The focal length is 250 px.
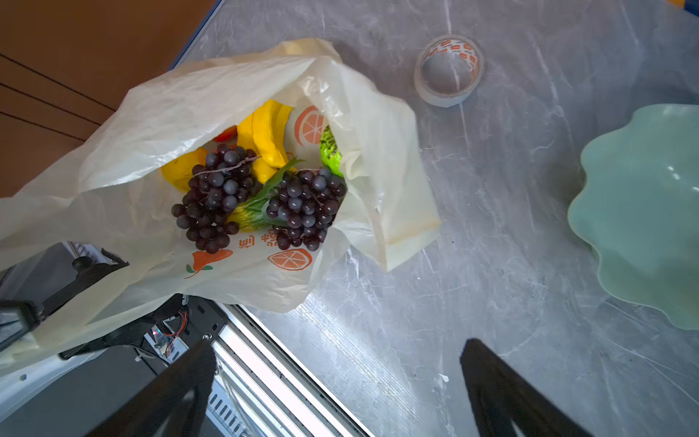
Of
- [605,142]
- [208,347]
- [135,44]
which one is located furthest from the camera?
[135,44]

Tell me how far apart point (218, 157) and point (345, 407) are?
0.370 m

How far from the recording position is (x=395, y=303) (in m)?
0.355

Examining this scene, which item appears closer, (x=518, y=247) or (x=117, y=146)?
(x=117, y=146)

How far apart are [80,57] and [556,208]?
74.4 centimetres

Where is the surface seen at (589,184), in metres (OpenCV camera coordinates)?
(0.274, -0.029, 0.271)

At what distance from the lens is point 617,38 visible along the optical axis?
13.69 inches

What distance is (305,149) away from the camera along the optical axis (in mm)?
396

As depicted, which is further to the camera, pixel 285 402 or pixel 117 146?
pixel 285 402

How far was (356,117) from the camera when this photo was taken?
7.19 inches

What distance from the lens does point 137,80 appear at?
46.8 cm

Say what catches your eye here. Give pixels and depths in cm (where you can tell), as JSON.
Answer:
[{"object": "clear tape roll", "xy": [448, 70]}, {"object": "cream plastic bag", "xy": [189, 98], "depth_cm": 19.4}, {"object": "pale green wavy-rimmed dish", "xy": [643, 211]}, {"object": "yellow round fruit", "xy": [181, 168], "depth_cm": 35.3}]

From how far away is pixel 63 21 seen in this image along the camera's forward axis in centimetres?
35.1

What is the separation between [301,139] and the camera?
0.399m

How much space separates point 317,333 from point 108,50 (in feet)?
1.808

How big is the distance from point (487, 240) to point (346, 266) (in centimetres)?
20.4

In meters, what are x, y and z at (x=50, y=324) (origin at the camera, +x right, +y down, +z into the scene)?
(-0.195, 0.071, 0.164)

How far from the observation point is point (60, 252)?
0.450 m
